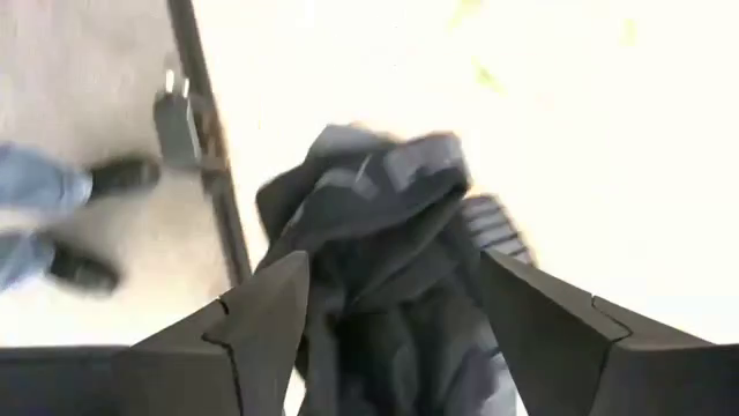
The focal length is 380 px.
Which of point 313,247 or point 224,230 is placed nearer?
point 313,247

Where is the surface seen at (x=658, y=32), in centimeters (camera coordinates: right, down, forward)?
(22.5, -13.2, 28.6)

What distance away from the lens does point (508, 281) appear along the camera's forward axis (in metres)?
0.091

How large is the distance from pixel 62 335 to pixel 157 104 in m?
0.202

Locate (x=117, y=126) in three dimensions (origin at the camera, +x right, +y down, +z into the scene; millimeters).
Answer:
(-198, -61, 292)

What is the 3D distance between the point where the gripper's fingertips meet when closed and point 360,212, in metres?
0.077

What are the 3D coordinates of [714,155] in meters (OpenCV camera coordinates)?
(0.268, -0.038, 0.287)

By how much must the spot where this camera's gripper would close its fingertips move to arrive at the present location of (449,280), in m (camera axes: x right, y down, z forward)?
(0.032, 0.021, 0.088)

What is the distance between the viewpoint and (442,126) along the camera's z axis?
289mm

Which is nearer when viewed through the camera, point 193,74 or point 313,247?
point 313,247

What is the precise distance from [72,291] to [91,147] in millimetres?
114

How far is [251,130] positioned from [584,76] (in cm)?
26.1

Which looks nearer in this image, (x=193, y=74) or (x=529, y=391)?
(x=529, y=391)

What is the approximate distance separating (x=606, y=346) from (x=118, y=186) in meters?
0.328

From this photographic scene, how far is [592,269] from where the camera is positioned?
289 millimetres

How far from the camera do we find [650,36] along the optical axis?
28.6cm

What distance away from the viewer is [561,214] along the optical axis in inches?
11.38

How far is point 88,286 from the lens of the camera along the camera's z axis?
0.282 metres

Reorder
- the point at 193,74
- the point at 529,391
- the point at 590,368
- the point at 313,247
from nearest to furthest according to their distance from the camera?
the point at 590,368 → the point at 529,391 → the point at 313,247 → the point at 193,74

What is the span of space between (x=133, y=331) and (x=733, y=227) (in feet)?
1.559

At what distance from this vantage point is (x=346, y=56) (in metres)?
0.288

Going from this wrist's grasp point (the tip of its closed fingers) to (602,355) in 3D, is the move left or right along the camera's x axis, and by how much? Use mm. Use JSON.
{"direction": "right", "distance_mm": 28}

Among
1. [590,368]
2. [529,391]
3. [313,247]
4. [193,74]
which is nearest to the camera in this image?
[590,368]

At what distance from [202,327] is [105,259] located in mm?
288

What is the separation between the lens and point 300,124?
288mm

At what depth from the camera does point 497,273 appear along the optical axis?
97 millimetres

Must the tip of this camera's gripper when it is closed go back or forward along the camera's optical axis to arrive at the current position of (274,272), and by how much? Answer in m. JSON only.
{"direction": "back", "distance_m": 0.021}
